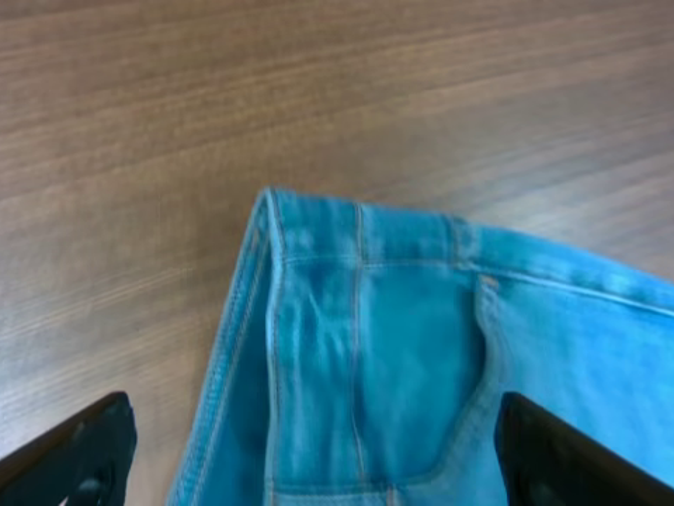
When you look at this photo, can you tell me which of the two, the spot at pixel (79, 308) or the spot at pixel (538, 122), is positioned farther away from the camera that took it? The spot at pixel (538, 122) sits farther back.
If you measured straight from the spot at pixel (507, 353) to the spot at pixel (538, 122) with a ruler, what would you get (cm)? I get 12.4 cm.
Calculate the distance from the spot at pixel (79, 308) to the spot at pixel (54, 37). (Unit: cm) It's about 11.2 cm.
